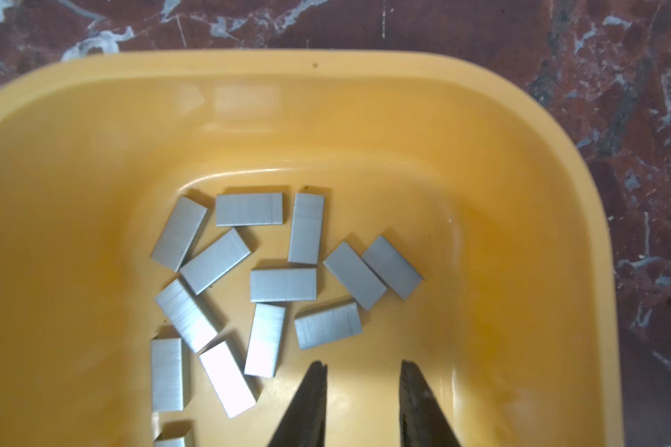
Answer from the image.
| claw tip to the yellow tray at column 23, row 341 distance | 9 centimetres |
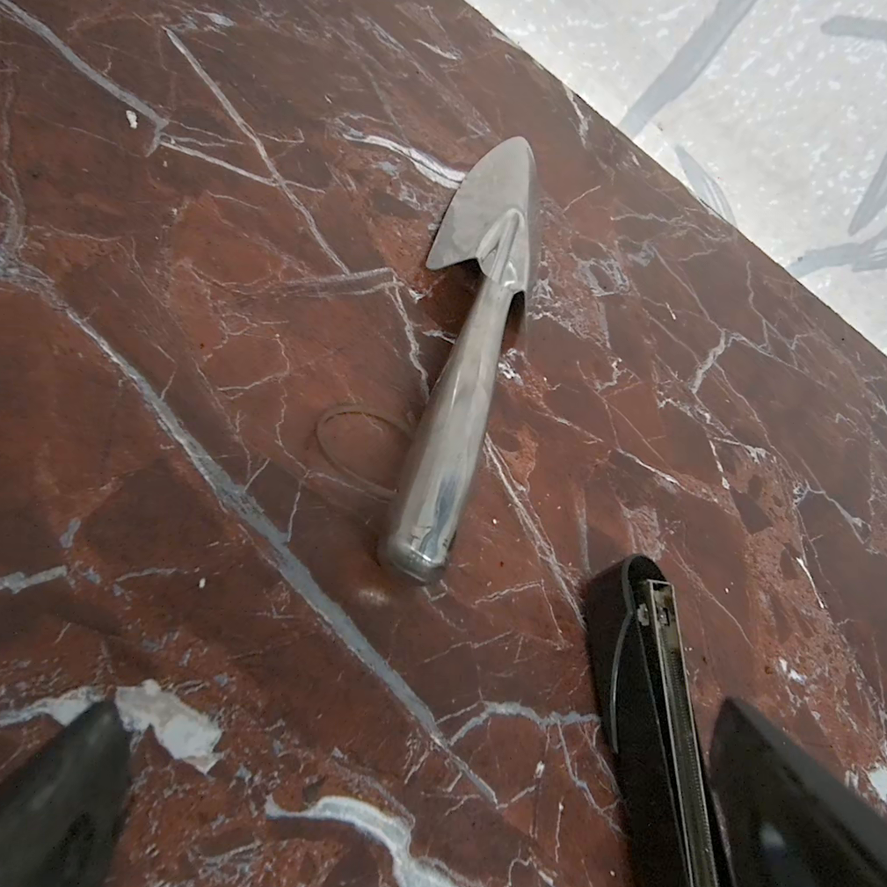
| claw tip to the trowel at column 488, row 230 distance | 24 centimetres |
